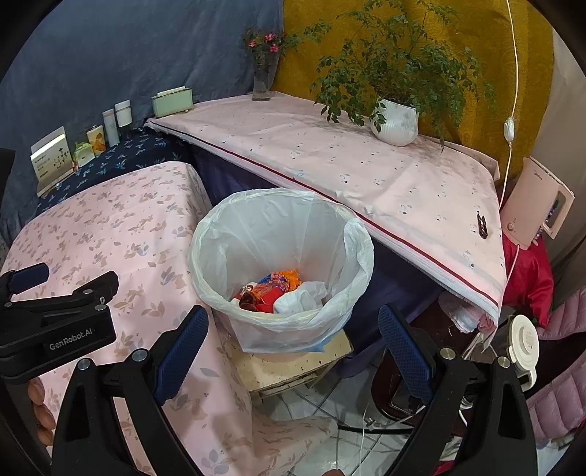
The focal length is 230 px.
Input: I want to know how far the low stool at <289, 366> is from the camera. I need it in cm. Digits only.
Output: 42.3
Input: So is the potted plant at <397, 125> further from the camera than 120 cm, would you say? Return a boolean.
Output: False
Input: What's the range from the camera to the green box at <172, 101>, in cm? Digits only.
Output: 75.6
Input: What's the as-the-crow-flies distance from the potted plant at <397, 125> to the green box at <172, 101>, in cm? Digits only.
Output: 91.9
